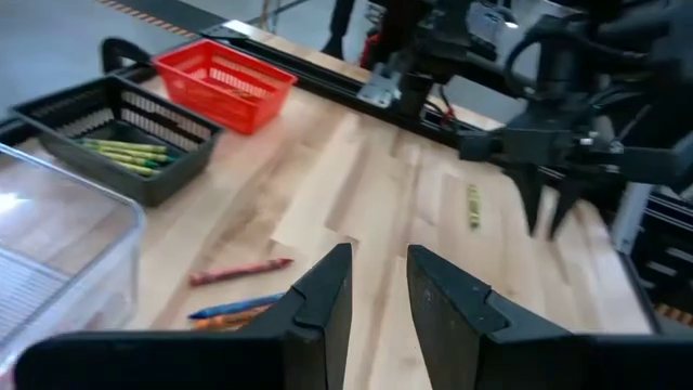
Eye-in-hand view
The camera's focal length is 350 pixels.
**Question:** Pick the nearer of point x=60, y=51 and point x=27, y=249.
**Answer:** point x=27, y=249

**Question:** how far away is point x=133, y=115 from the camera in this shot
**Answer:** 402 mm

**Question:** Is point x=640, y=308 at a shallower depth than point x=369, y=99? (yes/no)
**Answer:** yes

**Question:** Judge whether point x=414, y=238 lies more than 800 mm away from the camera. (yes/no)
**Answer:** no

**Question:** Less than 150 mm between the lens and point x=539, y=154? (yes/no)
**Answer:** no

